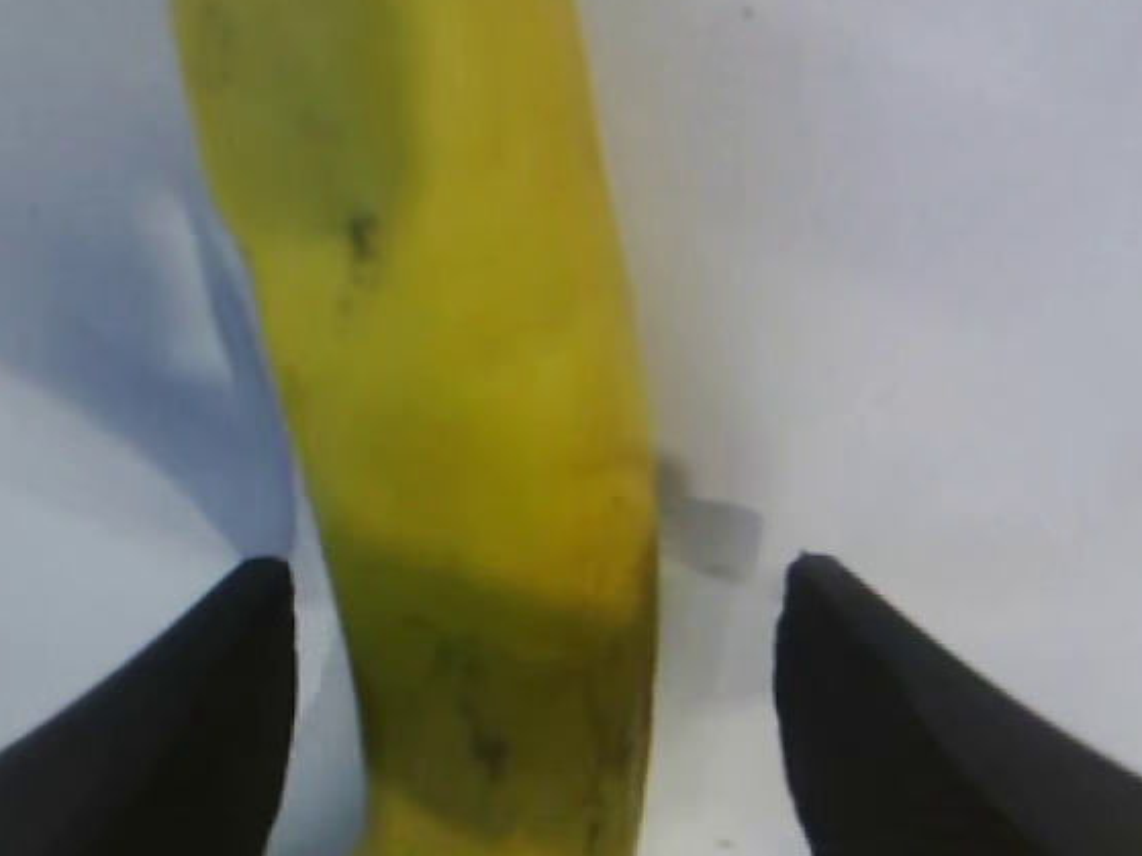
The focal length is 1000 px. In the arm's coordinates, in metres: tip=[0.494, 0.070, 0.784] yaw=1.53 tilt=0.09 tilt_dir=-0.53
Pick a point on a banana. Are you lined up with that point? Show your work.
Banana: at (438, 317)
Where the gripper would land: (540, 661)
Gap right in the image ≈ -0.009 m
Gap up in the image ≈ 0.052 m
Image right, in the arm's axes = (cos(yaw), sin(yaw)) = (cos(1.53), sin(1.53)) = (0.041, 0.999)
Image up, in the arm's axes = (-sin(yaw), cos(yaw)) = (-0.999, 0.041)
Move = gap right · image right + gap up · image up = -0.009 · (0.041, 0.999) + 0.052 · (-0.999, 0.041) = (-0.052, -0.007) m
Goal = tip + move = (0.494, 0.070) + (-0.052, -0.007) = (0.442, 0.063) m
Distance to move = √((-0.052)² + (-0.007)²) = 0.052 m
Lined up (within 0.02 m)? 0.052 ≥ 0.02, so no
